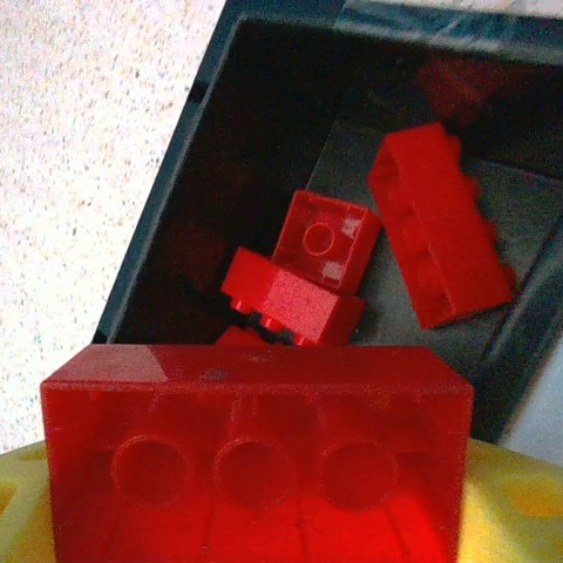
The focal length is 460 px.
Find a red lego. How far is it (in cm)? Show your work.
Position in the image: (255, 452)
Endpoints: (47, 453), (465, 453)
Size in the image = 465 - 47 = 418 px
Actual size ~ 5.8 cm
Distance from the camera = focal length * actual size / size in the image = 460 * 5.8 / 418 = 6.4 cm
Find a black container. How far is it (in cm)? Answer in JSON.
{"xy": [214, 154], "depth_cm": 15.5}
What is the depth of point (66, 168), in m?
0.307
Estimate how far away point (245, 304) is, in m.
0.180
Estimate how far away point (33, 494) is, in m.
0.066
